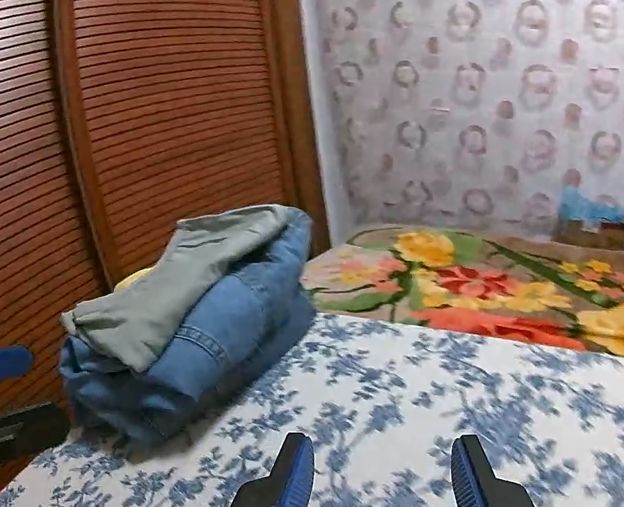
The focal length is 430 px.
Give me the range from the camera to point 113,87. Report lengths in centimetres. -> 85.0 cm
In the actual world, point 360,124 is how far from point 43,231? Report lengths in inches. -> 67.4 in
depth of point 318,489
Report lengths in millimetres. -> 274 mm
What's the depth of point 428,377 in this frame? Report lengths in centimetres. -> 37.1 cm
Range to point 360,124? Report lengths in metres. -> 2.170 m
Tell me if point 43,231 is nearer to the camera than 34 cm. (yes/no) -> no
